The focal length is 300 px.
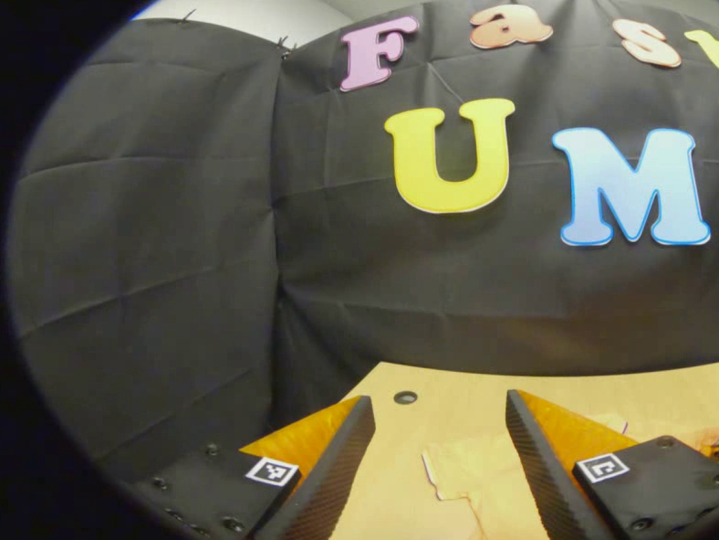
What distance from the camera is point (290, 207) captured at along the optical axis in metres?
1.058

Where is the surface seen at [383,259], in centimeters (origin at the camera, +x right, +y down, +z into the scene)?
(6.9, -3.6, 83.9)

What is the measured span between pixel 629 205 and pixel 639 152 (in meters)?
0.182

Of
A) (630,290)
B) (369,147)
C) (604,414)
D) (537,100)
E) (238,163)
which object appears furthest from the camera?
(238,163)

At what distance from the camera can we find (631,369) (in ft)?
1.508

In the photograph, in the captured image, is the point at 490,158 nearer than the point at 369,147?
Yes

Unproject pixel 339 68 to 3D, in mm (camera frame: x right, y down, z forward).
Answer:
(-156, -942, 956)

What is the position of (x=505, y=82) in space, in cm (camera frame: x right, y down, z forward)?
(39.0, -64.7, 62.3)

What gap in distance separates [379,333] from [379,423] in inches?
13.28

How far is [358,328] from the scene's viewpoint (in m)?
0.906

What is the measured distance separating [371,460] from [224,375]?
629 mm

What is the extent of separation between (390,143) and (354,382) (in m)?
0.908

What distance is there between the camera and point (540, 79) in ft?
1.814

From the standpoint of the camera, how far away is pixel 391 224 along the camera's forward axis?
820 millimetres

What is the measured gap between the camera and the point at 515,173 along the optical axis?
0.613 metres

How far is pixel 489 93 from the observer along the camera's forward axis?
65.5 centimetres

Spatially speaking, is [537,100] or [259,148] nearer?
[537,100]

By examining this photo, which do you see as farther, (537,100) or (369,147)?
(369,147)

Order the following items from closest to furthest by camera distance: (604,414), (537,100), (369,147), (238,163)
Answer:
(604,414)
(537,100)
(369,147)
(238,163)

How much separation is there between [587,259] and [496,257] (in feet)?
0.741

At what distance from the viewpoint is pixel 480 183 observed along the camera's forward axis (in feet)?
2.215

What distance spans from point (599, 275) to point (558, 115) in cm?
49.8

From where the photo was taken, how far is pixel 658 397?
12.95 inches
